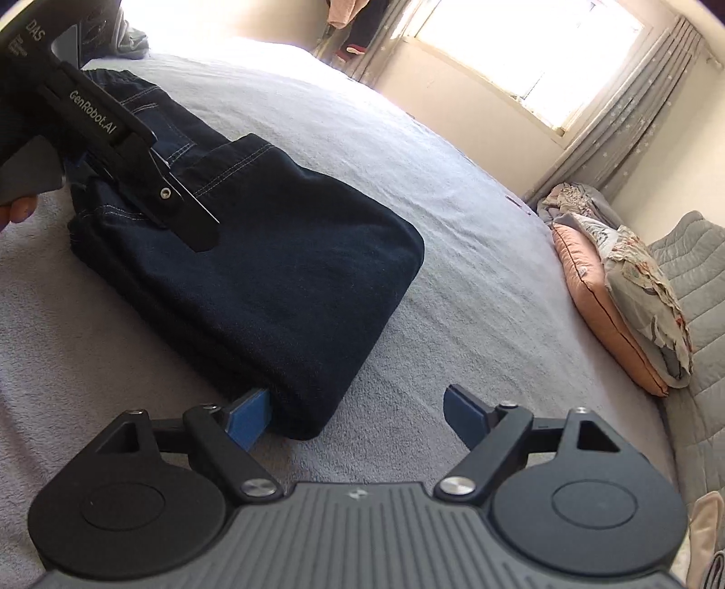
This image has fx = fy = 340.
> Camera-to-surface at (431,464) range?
Roughly 220 millimeters from the viewpoint.
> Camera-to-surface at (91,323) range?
Roughly 160 millimeters from the viewpoint.
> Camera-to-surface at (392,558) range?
Roughly 40 millimeters from the viewpoint.
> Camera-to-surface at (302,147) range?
Roughly 486 millimeters from the viewpoint.
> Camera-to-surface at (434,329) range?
Roughly 333 millimeters from the viewpoint.
